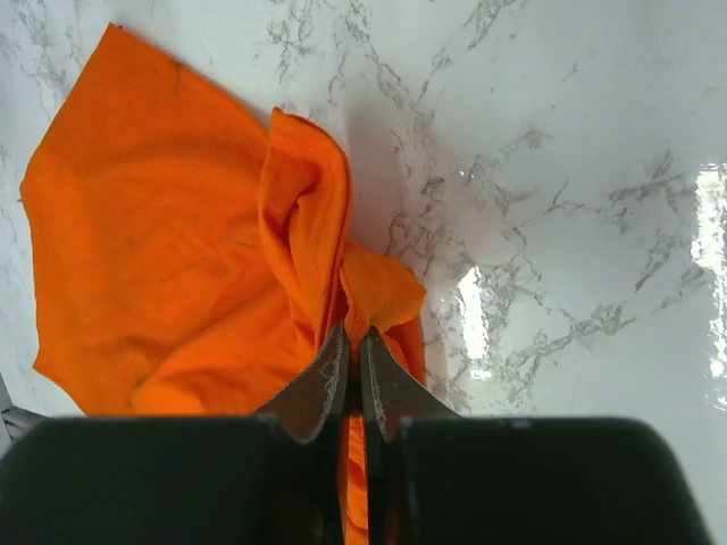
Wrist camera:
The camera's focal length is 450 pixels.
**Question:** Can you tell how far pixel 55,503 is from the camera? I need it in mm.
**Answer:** The depth is 30 mm.

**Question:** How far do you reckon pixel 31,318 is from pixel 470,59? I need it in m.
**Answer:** Around 0.593 m.

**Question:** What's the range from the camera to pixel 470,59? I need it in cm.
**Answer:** Estimated at 18.9 cm.

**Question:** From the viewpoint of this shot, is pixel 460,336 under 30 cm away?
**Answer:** Yes

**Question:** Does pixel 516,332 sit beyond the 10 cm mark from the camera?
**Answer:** Yes

